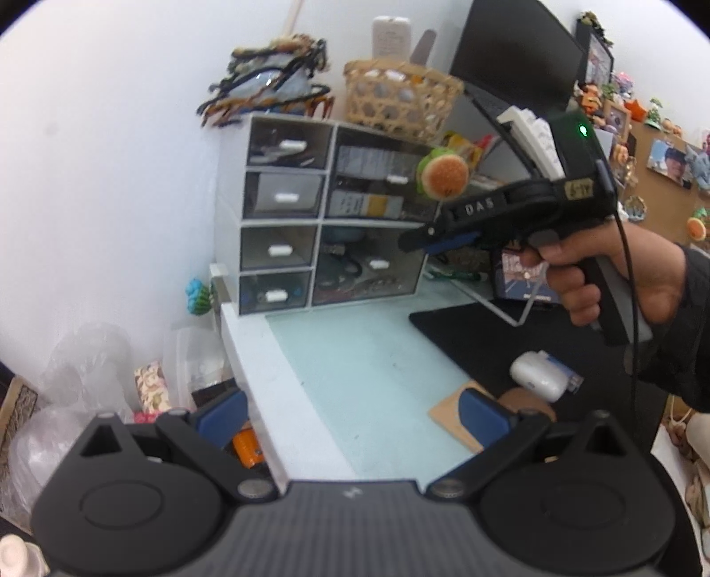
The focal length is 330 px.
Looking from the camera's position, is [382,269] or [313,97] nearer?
[313,97]

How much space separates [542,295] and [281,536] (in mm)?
480

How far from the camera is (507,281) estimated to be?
413mm

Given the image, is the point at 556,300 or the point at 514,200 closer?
the point at 514,200

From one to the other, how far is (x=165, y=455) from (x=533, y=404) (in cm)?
23.6

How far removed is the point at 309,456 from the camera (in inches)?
7.24

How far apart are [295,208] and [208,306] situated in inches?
7.47

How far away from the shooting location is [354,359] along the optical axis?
0.276 metres

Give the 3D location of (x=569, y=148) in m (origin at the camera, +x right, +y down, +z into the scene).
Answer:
(0.155, -0.118, 0.175)

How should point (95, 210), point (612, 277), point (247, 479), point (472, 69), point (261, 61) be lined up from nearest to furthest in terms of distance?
point (247, 479) < point (612, 277) < point (261, 61) < point (95, 210) < point (472, 69)

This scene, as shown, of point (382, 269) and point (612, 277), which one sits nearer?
point (612, 277)

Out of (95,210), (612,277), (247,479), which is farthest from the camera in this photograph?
(95,210)

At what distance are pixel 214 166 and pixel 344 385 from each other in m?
0.294

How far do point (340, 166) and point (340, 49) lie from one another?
21.3cm

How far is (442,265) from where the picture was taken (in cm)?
51.1

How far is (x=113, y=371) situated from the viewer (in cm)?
34.0

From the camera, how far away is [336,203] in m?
0.288

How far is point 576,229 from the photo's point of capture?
20.0 centimetres

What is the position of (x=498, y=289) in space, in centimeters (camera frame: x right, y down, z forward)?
(19.4, -3.2, 40.8)

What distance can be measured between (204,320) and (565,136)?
0.443 m

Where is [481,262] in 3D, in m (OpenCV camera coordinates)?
(0.209, -0.082, 0.503)

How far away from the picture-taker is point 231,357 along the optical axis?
27.4cm

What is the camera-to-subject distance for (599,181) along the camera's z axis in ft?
0.538
